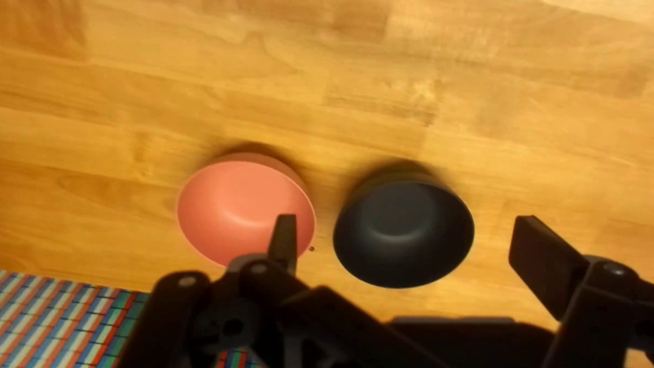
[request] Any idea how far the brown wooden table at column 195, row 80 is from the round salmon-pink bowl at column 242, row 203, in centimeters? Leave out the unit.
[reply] 17.2
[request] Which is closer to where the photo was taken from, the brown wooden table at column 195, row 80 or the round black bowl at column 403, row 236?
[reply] brown wooden table
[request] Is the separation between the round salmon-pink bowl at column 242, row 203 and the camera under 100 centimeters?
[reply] yes
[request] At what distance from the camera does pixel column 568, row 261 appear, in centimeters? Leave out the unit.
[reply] 12.5
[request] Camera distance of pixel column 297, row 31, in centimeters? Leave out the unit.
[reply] 43.4
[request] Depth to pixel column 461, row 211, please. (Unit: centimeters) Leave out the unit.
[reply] 49.9
